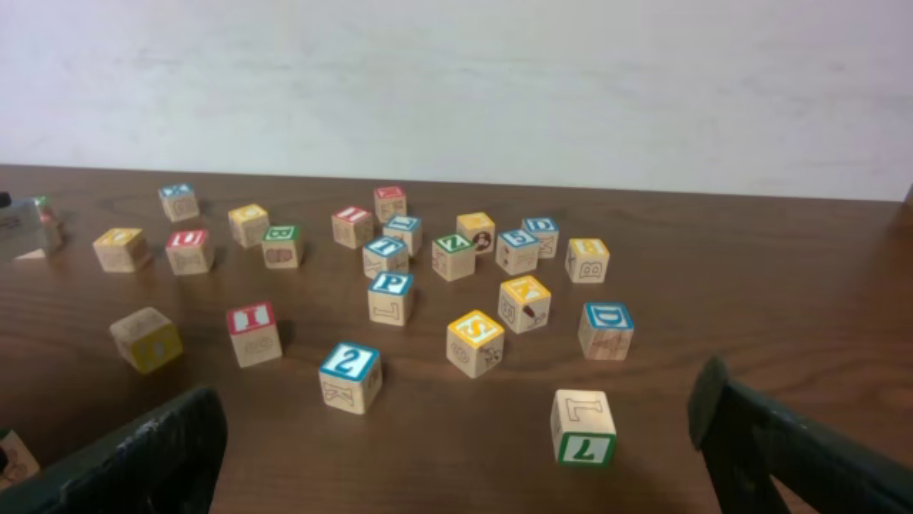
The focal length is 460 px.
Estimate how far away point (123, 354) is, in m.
0.321
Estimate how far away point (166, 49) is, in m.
0.544
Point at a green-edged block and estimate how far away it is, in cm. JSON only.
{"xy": [584, 427], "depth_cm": 25.0}
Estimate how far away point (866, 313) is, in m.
0.386
